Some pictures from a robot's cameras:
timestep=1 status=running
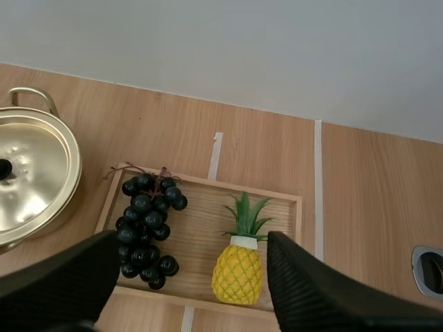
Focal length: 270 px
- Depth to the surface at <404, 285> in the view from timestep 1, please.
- Around 36.7 centimetres.
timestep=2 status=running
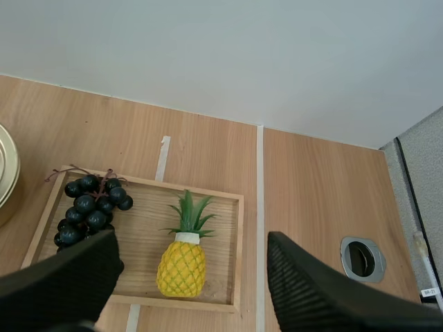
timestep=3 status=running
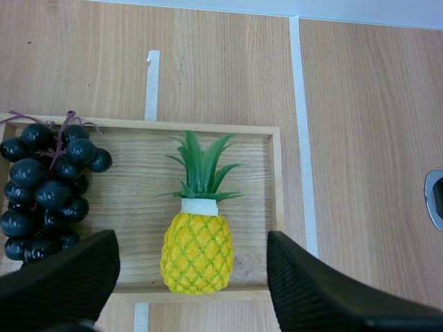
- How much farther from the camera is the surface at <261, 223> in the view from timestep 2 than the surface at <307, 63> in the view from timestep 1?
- 6.5 centimetres.
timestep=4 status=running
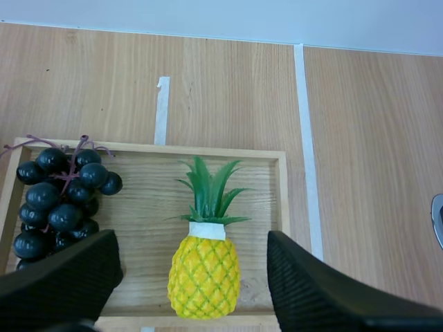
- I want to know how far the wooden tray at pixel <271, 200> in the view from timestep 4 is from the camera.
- Around 27.4 centimetres.
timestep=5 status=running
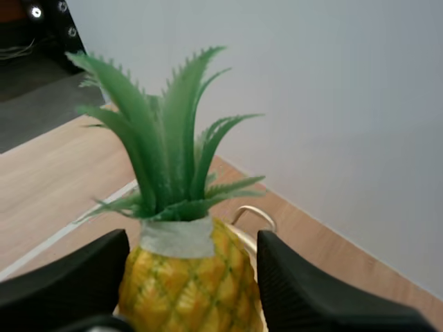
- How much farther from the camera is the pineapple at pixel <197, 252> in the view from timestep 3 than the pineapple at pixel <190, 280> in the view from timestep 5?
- 10.6 centimetres.
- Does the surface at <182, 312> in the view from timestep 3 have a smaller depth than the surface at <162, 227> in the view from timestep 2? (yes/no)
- Yes.
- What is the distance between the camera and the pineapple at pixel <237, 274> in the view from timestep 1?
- Around 29.0 centimetres.
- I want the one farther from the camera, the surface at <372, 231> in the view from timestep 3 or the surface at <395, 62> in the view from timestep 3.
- The surface at <395, 62> in the view from timestep 3.
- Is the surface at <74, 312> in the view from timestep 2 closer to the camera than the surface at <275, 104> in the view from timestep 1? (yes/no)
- Yes.
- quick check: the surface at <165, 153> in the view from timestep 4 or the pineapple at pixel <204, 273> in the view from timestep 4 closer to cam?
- The pineapple at pixel <204, 273> in the view from timestep 4.
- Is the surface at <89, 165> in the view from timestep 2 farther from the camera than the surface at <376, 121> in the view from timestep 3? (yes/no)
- Yes.
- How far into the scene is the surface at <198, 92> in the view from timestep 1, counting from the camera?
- Around 44.5 centimetres.
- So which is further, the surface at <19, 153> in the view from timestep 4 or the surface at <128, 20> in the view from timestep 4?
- The surface at <128, 20> in the view from timestep 4.
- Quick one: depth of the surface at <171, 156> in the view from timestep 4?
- Around 27.1 centimetres.
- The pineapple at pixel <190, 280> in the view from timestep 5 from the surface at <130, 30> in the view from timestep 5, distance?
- Around 47.5 centimetres.
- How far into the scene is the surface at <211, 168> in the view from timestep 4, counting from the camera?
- Around 27.6 centimetres.
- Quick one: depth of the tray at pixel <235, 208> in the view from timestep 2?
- Around 41.0 centimetres.
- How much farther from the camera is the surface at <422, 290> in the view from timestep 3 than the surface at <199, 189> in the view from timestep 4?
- 5.5 centimetres.
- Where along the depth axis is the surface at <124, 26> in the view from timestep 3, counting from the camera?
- Around 29.7 centimetres.
